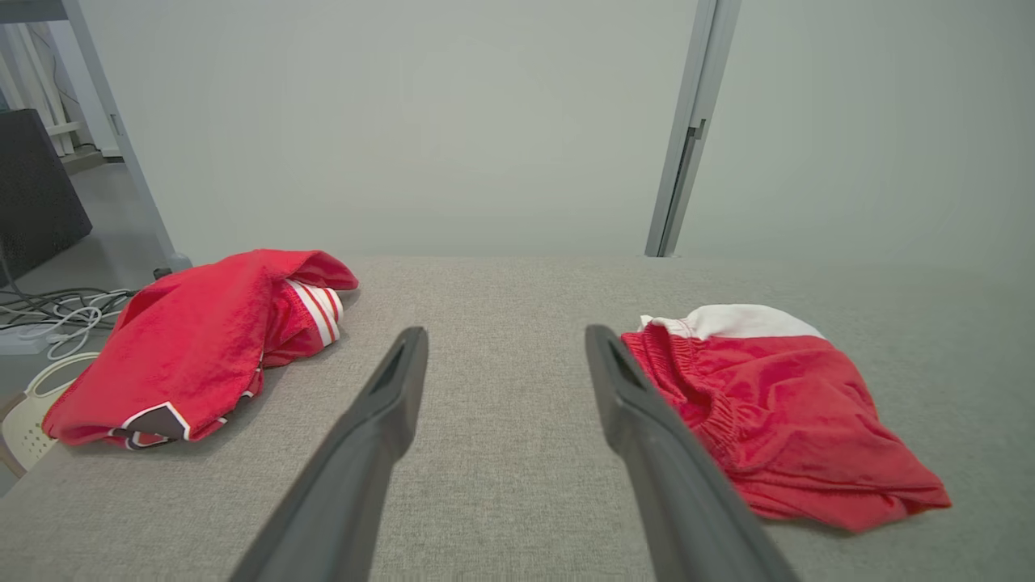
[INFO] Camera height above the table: 22.0 cm
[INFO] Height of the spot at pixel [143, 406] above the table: 3.4 cm
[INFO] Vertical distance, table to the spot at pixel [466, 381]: 0.0 cm
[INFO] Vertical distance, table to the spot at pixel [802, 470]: 2.5 cm
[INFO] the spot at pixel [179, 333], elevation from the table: 5.1 cm
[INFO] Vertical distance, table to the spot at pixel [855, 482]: 2.4 cm
